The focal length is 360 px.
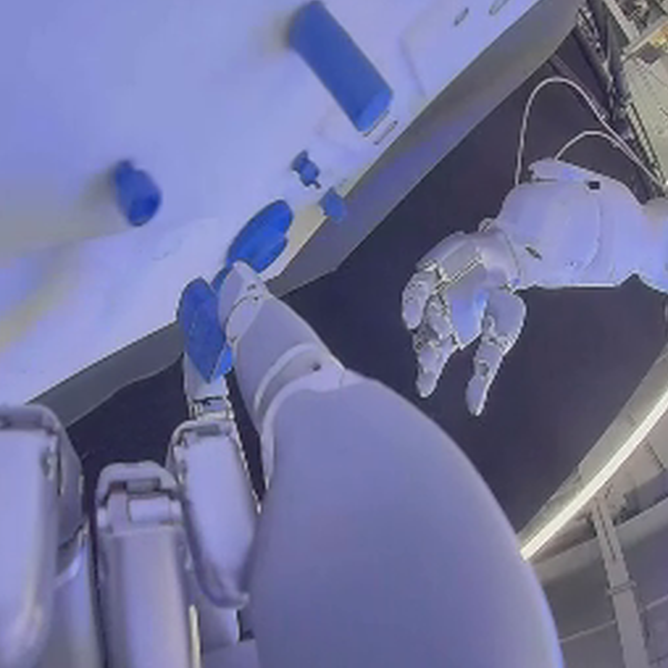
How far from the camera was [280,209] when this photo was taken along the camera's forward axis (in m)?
0.258

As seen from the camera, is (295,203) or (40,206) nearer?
(40,206)

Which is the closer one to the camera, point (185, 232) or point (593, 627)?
point (185, 232)

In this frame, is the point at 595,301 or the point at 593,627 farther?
the point at 593,627

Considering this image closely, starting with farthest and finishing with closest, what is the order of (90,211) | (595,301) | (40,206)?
(595,301) > (90,211) > (40,206)

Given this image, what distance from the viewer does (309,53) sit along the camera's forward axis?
103mm

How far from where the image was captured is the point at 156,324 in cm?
25.4

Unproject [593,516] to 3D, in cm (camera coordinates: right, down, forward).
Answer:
(200.3, 98.7, 214.1)

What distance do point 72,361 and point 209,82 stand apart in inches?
6.24

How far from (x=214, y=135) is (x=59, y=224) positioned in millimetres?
64

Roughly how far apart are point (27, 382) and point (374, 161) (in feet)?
1.155

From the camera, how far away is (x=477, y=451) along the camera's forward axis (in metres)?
1.102

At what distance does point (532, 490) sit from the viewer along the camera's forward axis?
113.9 cm

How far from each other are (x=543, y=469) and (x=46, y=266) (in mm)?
1410

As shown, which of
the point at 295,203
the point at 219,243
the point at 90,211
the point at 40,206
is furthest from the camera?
the point at 295,203

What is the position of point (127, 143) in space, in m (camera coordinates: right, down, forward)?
(-0.060, -0.049, 0.092)

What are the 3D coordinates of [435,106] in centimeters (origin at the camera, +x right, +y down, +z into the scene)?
(11.0, -19.9, 35.7)

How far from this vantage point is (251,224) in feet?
0.805

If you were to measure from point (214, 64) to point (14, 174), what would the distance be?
2.45 inches

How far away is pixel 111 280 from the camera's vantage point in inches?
6.25

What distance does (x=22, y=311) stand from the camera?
11.1 centimetres

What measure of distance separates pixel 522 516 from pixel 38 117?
1.440 metres

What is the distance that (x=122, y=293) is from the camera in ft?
0.581
